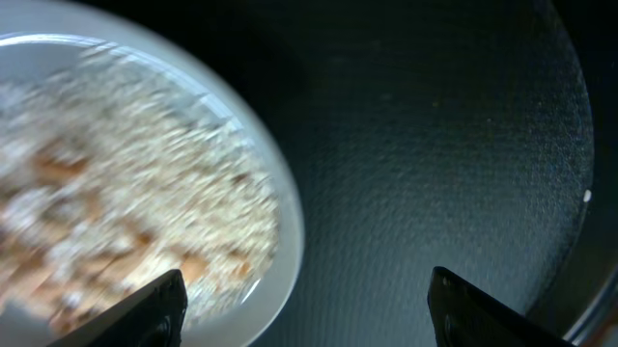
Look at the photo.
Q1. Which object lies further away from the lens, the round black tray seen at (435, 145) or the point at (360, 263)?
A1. point at (360, 263)

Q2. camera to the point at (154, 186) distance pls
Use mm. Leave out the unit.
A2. 125

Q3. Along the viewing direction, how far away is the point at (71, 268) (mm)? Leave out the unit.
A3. 143

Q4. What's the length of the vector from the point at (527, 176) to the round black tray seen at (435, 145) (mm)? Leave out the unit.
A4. 52

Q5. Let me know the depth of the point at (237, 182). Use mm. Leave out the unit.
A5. 138

